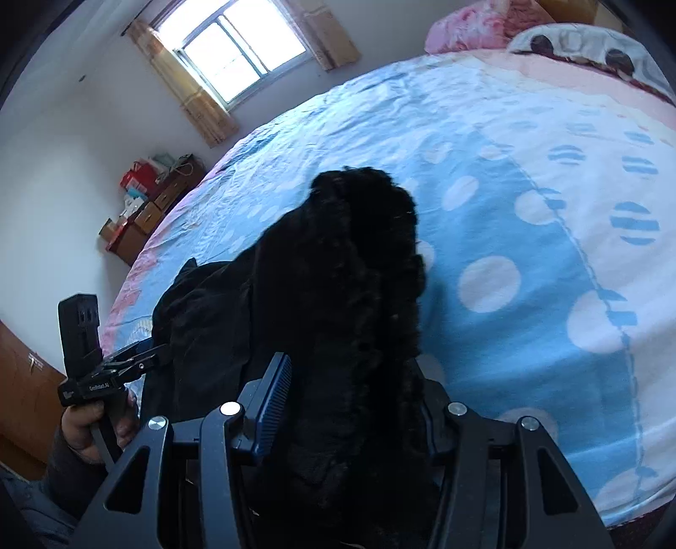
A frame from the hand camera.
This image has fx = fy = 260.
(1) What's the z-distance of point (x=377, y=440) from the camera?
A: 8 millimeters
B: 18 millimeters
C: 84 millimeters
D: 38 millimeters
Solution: C: 84 millimeters
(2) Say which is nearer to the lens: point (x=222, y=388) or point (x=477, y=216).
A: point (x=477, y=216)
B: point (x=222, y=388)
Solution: A: point (x=477, y=216)
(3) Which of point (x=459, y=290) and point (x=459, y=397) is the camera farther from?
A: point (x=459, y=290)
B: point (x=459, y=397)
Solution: A: point (x=459, y=290)
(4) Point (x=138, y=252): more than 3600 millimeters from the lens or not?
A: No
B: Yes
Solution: A: No
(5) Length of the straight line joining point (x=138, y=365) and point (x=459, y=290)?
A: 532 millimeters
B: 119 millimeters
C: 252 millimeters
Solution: C: 252 millimeters
